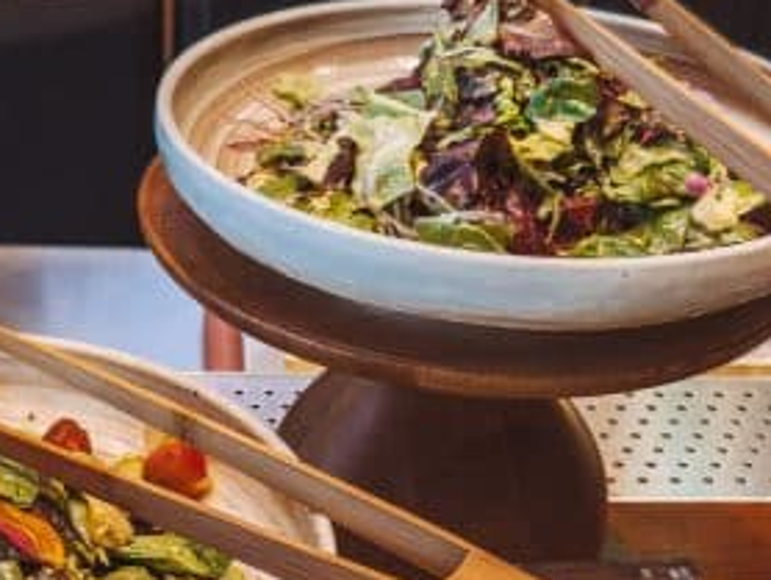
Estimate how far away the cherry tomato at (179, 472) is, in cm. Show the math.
Endpoints: (143, 460), (209, 485)
Physical size ≈ 4.6 cm
Apparent size = √((209 - 143)² + (485 - 460)²) = 71 px
Focal length ≈ 1520 px
Distance = focal length × physical size / apparent size = 1520 × 4.6 / 71 = 98.5 cm
